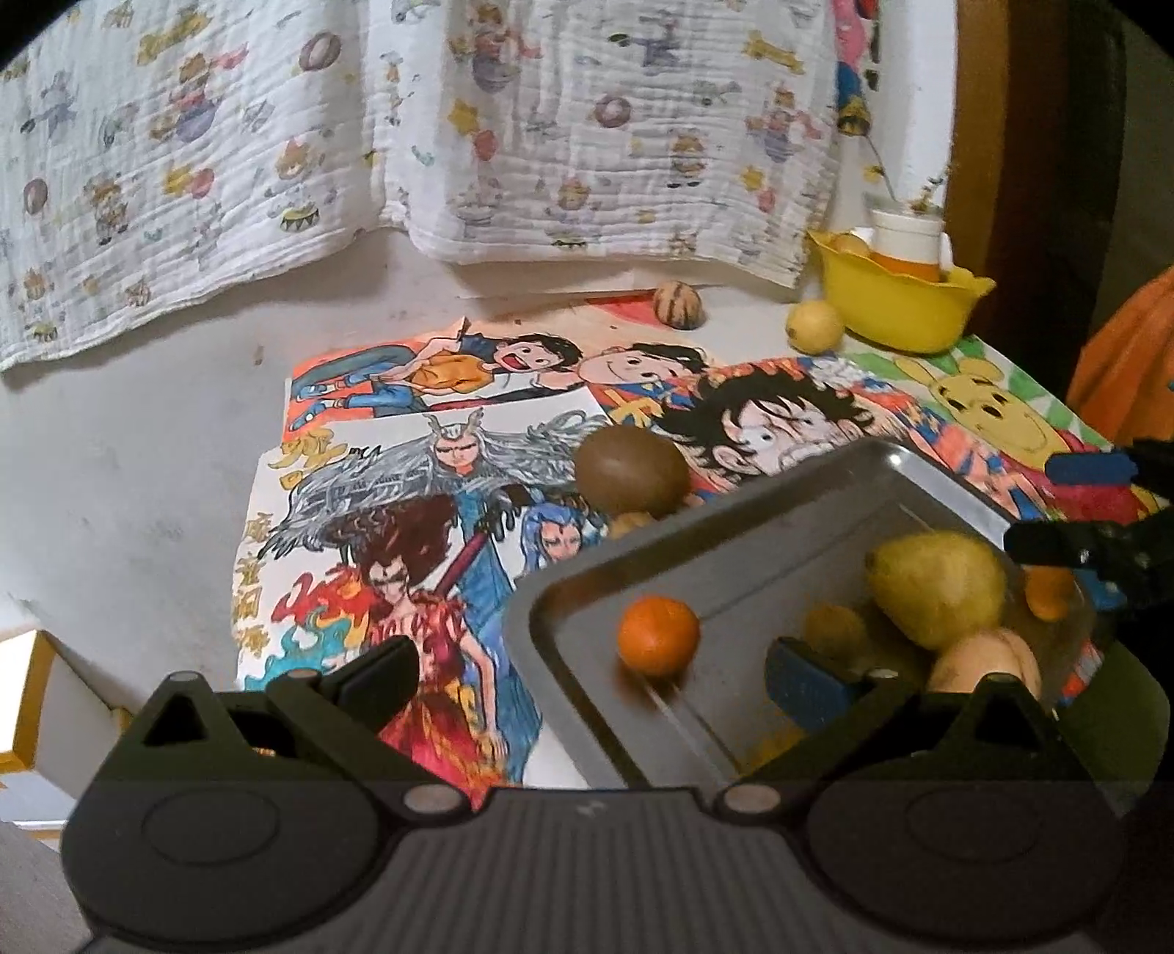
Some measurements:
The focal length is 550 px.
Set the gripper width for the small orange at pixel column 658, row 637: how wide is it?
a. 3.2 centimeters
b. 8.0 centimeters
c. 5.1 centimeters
a.

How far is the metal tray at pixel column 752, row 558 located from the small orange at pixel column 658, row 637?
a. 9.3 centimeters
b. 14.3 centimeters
a.

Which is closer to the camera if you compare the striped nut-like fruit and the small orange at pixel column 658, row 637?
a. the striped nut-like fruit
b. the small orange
b.

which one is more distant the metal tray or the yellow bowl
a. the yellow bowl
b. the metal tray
a.

